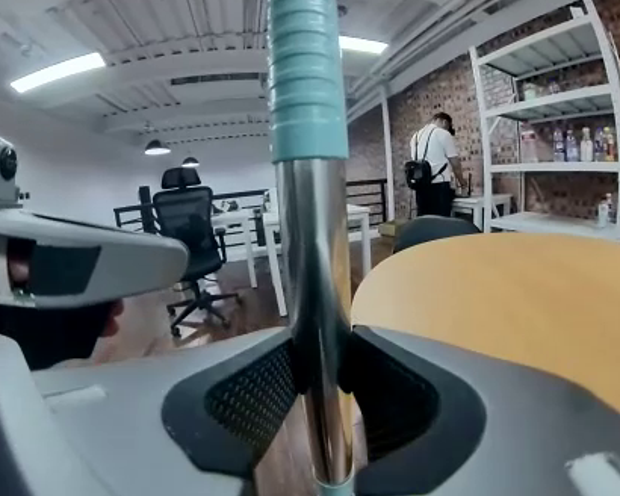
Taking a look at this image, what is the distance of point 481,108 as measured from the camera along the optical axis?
4.096 ft

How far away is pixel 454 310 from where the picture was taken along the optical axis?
37.7 centimetres

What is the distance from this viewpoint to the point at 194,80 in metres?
2.655

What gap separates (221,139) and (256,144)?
831 millimetres

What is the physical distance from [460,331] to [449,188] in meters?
1.902

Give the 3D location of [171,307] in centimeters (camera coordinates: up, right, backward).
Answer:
(-56.0, -124.7, -191.3)

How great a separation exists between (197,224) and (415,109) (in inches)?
125.94

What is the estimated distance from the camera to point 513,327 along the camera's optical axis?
0.953 feet

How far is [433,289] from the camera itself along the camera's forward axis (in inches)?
18.06

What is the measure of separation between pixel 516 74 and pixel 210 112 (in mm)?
5011

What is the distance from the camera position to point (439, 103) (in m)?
2.263

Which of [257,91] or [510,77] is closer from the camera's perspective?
[510,77]

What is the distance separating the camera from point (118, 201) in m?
4.334

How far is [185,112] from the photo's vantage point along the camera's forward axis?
3938mm

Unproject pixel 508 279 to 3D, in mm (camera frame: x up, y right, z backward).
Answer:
(-88, 463, -425)

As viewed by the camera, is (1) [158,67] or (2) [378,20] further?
(1) [158,67]

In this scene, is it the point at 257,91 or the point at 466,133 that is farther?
the point at 257,91

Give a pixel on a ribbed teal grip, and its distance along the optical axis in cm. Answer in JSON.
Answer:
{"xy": [304, 61], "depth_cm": 5.7}
